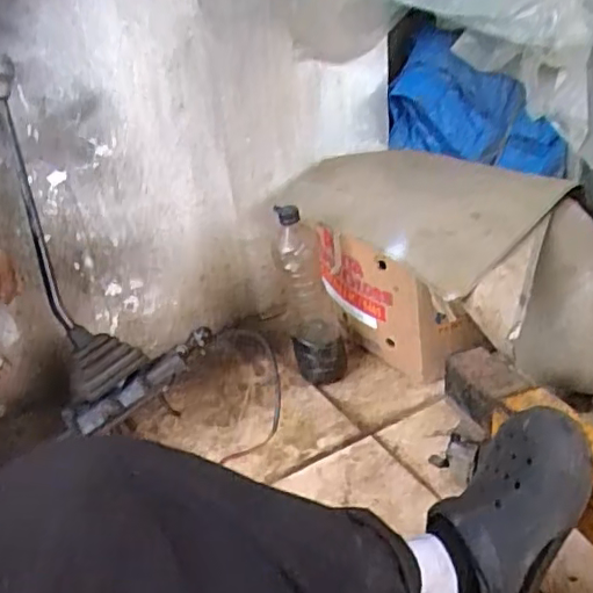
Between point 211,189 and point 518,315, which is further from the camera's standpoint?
point 211,189

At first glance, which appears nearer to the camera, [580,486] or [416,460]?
[580,486]

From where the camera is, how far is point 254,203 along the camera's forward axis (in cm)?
125.3

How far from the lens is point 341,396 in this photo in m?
1.128

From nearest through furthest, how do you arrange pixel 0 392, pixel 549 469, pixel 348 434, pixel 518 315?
pixel 549 469, pixel 518 315, pixel 348 434, pixel 0 392

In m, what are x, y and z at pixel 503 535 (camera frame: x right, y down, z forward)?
(0.201, 0.233, 0.658)

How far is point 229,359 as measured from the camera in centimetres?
122.0

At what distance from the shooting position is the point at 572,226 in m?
0.974

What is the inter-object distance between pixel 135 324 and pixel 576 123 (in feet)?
2.866

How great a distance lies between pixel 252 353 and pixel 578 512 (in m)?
0.666

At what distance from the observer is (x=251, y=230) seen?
4.163ft

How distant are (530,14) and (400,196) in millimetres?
435

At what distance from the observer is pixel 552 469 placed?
2.111 feet

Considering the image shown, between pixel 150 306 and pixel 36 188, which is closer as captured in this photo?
pixel 36 188

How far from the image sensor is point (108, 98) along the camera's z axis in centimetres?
105.7

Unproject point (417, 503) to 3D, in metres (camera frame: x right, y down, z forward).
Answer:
(0.161, 0.276, 0.903)

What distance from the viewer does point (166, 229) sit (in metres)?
1.188

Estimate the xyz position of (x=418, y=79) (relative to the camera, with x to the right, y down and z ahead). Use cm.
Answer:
(22.6, -40.3, 125.2)

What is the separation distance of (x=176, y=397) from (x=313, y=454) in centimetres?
26.3

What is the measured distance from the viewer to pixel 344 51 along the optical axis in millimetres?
1273

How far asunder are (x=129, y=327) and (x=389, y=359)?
18.40 inches

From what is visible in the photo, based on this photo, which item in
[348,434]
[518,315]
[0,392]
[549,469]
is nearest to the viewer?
[549,469]
